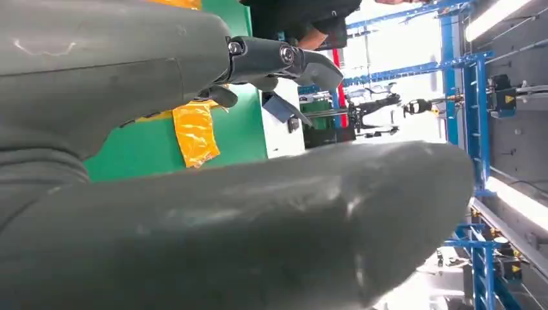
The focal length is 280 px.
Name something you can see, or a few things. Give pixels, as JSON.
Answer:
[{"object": "sheet", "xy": [194, 132]}]

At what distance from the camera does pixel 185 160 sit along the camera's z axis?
0.520 m
